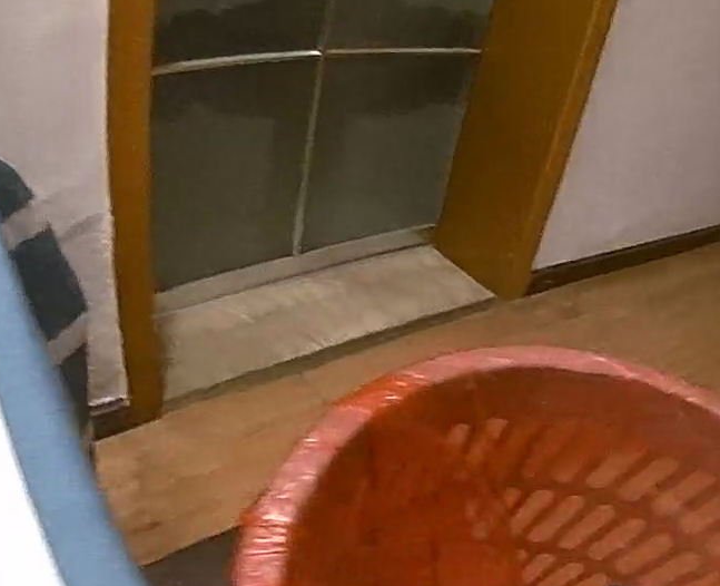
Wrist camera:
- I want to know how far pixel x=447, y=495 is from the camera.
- Around 12.7 inches.
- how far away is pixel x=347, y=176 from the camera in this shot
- Around 63.5 inches.
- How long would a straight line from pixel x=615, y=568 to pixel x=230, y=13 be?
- Around 46.2 inches.
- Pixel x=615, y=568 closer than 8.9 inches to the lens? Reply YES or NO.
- NO.
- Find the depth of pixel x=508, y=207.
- Around 64.6 inches.
